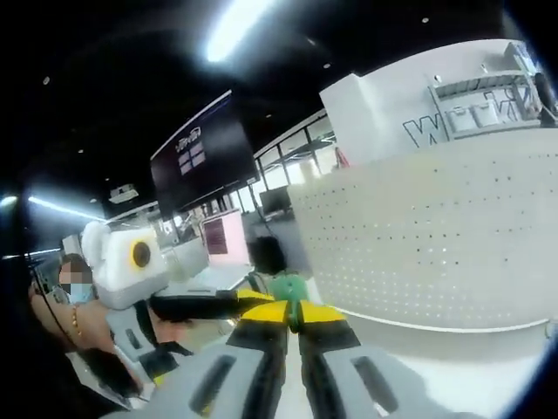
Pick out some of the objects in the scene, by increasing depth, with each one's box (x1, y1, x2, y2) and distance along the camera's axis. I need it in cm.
- large black screen: [151, 93, 258, 218], 59.4 cm
- black computer monitor: [260, 186, 291, 215], 301.4 cm

